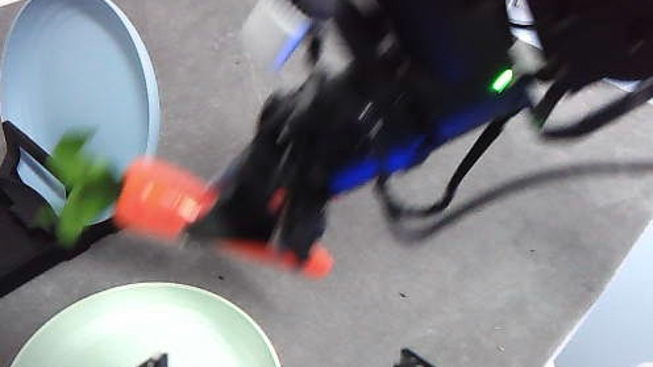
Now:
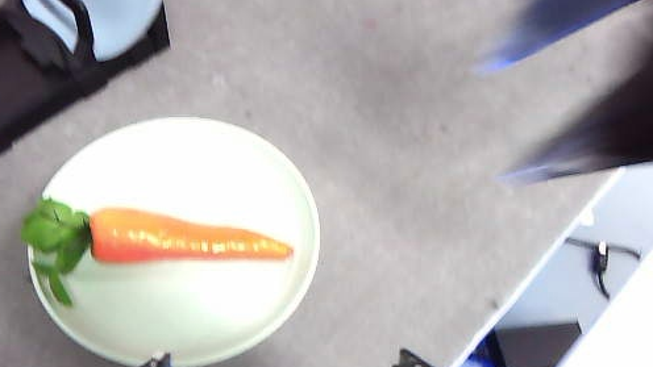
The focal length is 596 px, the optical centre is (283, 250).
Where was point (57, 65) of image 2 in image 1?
[43, 229]
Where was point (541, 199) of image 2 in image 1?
[495, 365]
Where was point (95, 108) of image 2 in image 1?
[76, 269]
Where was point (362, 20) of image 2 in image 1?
hidden
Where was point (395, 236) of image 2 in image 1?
out of view
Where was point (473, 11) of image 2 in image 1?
[426, 188]
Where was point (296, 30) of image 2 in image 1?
hidden
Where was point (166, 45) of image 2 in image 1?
hidden
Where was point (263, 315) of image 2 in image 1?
out of view
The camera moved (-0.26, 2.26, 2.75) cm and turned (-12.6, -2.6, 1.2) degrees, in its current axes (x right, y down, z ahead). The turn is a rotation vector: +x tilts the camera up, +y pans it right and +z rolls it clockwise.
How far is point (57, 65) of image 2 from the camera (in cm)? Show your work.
In image 1: (43, 229)
Lens distortion: small
Corrected for the turn = (43, 229) rotated by (12.6, 2.6, -1.2) degrees = (65, 101)
Parallax in y = 101 - 65 = 36 px
Pixels from centre = 101 - 250 = -149 px
Depth = (focal length × move down - pixels from centre × move ahead) / parallax = (596 × 2.26 - (-149) × 2.75) / 36 = (1346.96 - (-409.75)) / 36 = 1756.71 / 36 = 48.8 cm
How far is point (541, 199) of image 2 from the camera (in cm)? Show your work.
In image 1: (495, 365)
Lens distortion: small
Corrected for the turn = (495, 365) rotated by (12.6, 2.6, -1.2) degrees = (523, 229)
Parallax in y = 229 - 199 = 30 px
Pixels from centre = 229 - 250 = -21 px
Depth = (focal length × move down - pixels from centre × move ahead) / parallax = (596 × 2.26 - (-21) × 2.75) / 30 = (1346.96 - (-57.75)) / 30 = 1404.71 / 30 = 46.8 cm
